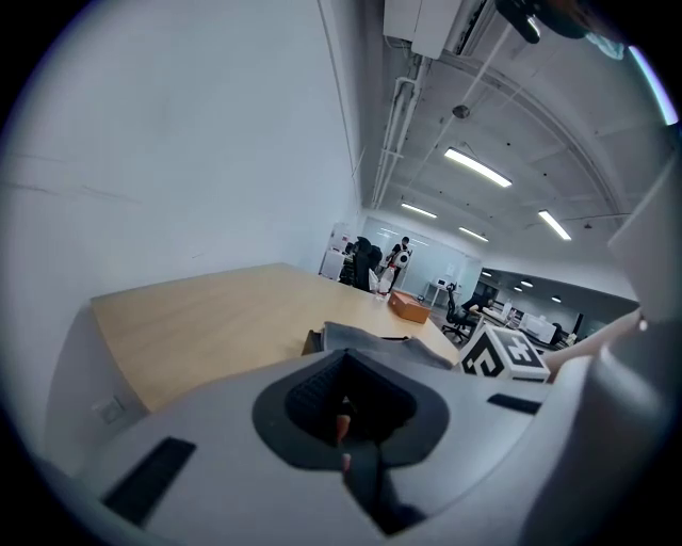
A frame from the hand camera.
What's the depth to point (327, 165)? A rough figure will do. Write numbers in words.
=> one hundred thirty centimetres
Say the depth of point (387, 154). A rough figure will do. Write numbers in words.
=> two hundred twenty-eight centimetres
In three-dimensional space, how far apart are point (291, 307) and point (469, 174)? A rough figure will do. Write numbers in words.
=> four hundred thirty-seven centimetres
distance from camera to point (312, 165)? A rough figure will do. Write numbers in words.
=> one hundred five centimetres
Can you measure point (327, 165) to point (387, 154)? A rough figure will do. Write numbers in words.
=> one hundred sixty-eight centimetres
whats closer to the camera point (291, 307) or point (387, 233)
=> point (291, 307)
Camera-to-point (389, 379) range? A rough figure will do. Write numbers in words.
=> seven centimetres
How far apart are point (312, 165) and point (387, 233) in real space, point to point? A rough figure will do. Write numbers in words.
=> three hundred eighty-one centimetres
